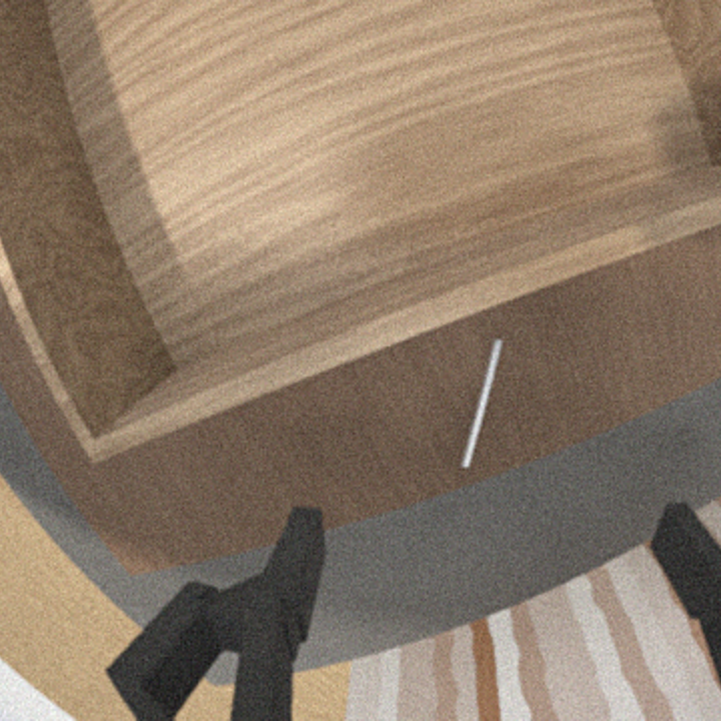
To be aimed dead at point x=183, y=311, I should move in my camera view up.
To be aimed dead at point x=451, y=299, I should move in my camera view up.
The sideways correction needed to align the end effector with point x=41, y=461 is 25.2 centimeters left.
